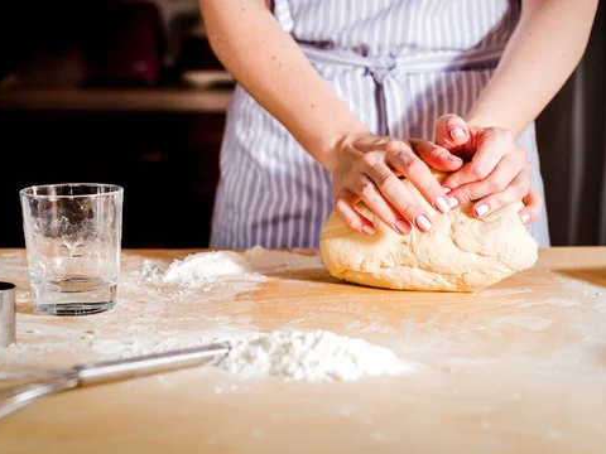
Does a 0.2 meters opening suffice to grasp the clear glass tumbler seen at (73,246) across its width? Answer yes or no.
yes

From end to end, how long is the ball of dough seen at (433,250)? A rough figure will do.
Looks like 0.17 meters.

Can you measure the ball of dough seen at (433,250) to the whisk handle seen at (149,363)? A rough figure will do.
Just about 0.31 meters.

